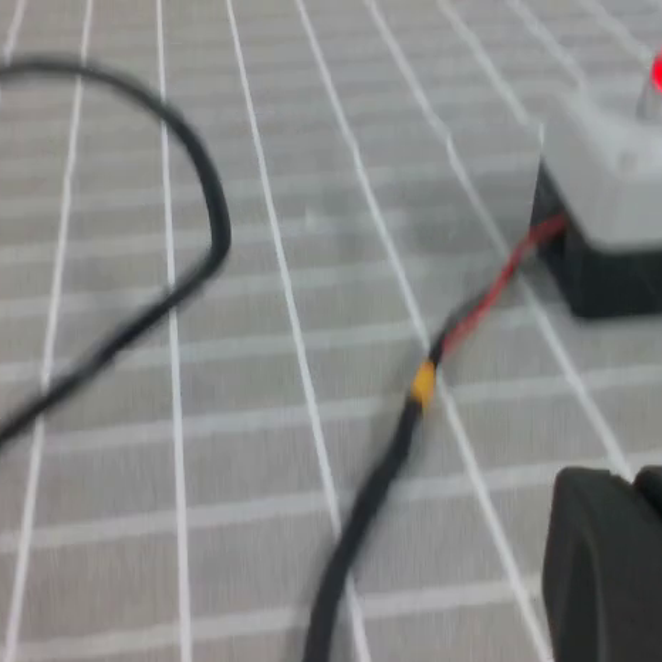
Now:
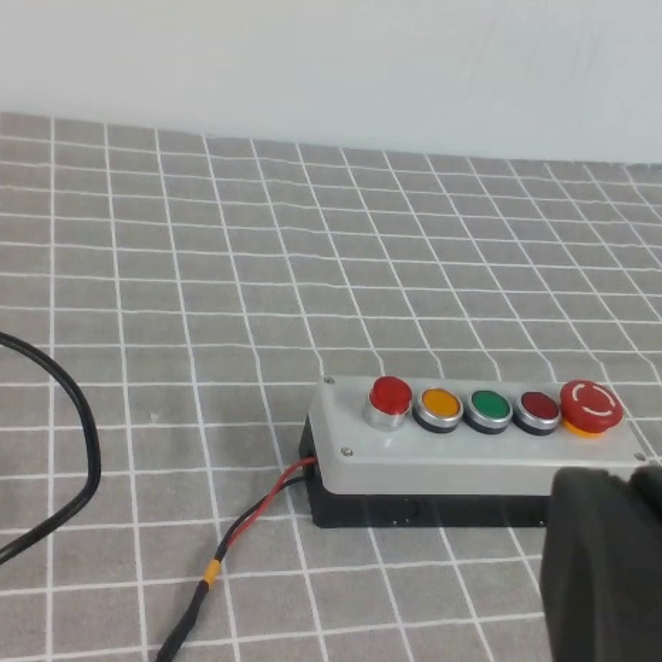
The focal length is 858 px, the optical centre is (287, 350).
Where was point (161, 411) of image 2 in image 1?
[318, 206]
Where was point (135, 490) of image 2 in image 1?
[294, 304]
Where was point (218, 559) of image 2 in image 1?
[430, 365]
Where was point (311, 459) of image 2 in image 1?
[557, 220]
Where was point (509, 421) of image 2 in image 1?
out of view
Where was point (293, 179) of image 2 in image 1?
out of view
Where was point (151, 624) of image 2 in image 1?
[337, 463]
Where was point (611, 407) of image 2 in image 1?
out of view
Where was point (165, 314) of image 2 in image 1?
[311, 109]
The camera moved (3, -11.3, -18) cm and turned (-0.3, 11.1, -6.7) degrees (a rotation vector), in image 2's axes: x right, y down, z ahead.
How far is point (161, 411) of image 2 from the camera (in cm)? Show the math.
In image 1: (318, 206)
Lens distortion: small
Corrected for the turn = (318, 206) rotated by (0.3, -11.1, 6.7) degrees = (168, 195)
Shift in y = 195 - 411 = -216 px
Pixels from centre = 195 - 350 = -155 px
Depth = (focal length * move down - pixels from centre * move ahead) / shift = (858 * (-11.3) - (-155) * (-18)) / (-216) = (-9695.4 - 2790) / (-216) = -12485.4 / (-216) = 57.8 cm
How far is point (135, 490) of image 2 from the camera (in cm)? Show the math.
In image 1: (294, 304)
Lens distortion: small
Corrected for the turn = (294, 304) rotated by (0.3, -11.1, 6.7) degrees = (132, 290)
Shift in y = 290 - 490 = -200 px
Pixels from centre = 290 - 350 = -60 px
Depth = (focal length * move down - pixels from centre * move ahead) / shift = (858 * (-11.3) - (-60) * (-18)) / (-200) = (-9695.4 - 1080) / (-200) = -10775.4 / (-200) = 53.9 cm
